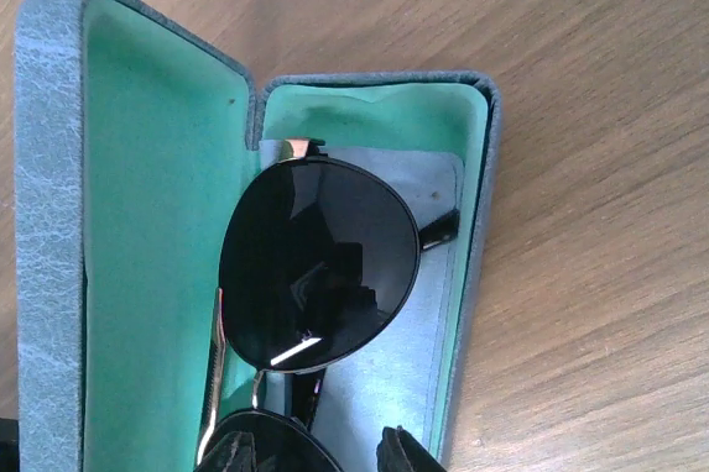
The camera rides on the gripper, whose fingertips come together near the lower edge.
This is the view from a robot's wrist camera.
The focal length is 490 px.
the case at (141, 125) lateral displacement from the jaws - left 1.6 in
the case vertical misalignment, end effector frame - up 2.2 in
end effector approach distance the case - 1.8 in
